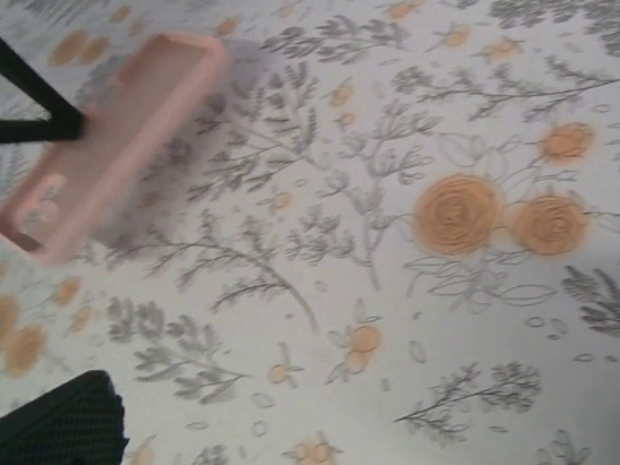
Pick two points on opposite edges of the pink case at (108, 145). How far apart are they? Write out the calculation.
Real span ≈ 15.0 cm
Endpoints: (20, 249), (202, 35)
Span in the image = √((202 − 20)² + (249 − 35)²) = 281 px
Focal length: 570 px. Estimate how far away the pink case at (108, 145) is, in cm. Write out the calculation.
Depth = focal length × real span ÷ span in the image = 570 × 15.0 ÷ 281 = 30.4 cm
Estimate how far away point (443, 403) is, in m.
0.208
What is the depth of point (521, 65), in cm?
27.0
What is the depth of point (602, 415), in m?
0.186
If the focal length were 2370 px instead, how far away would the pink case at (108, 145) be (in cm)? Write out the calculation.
Depth = focal length × real span ÷ span in the image = 2370 × 15.0 ÷ 281 = 126.5 cm
